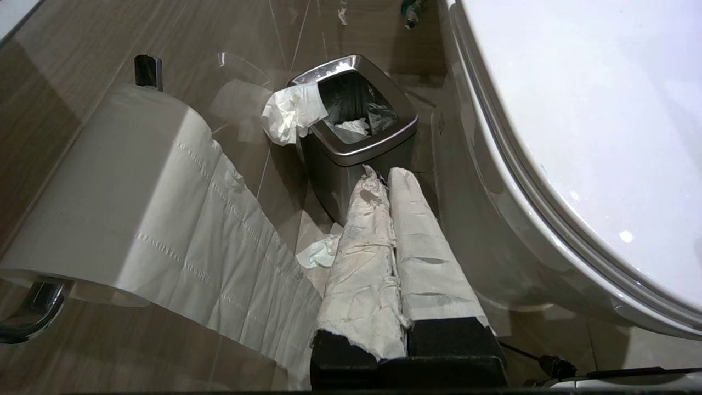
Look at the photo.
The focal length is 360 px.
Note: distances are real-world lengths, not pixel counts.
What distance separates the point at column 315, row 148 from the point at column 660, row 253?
0.473 metres.
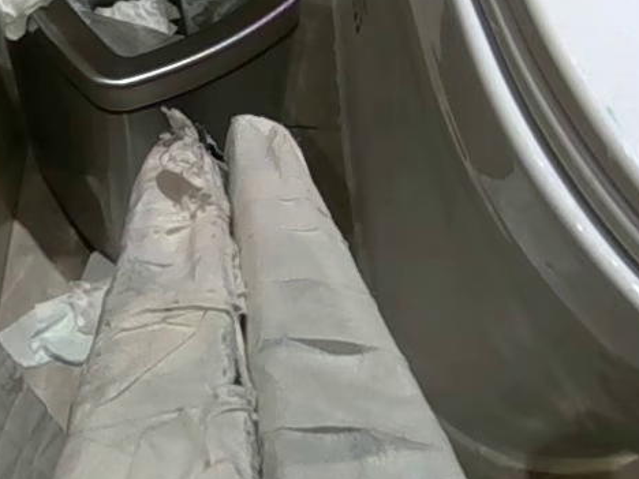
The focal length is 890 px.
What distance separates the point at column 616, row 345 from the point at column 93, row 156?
0.372 metres.
